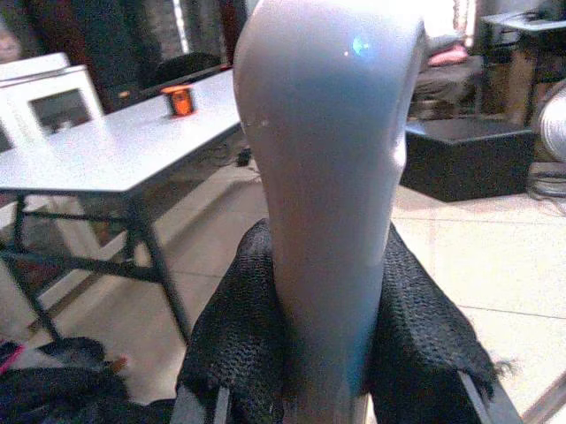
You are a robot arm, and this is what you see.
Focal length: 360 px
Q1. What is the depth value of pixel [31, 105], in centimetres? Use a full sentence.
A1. Pixel [31, 105] has a depth from the camera of 124.0 centimetres.

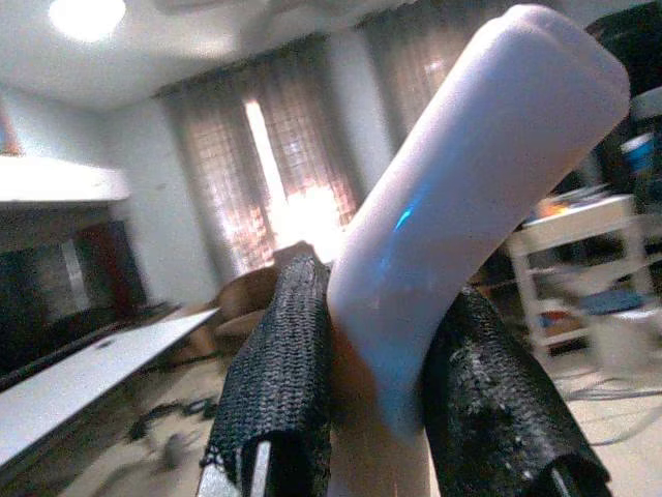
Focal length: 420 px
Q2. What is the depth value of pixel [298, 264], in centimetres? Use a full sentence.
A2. Pixel [298, 264] has a depth from the camera of 8.8 centimetres.

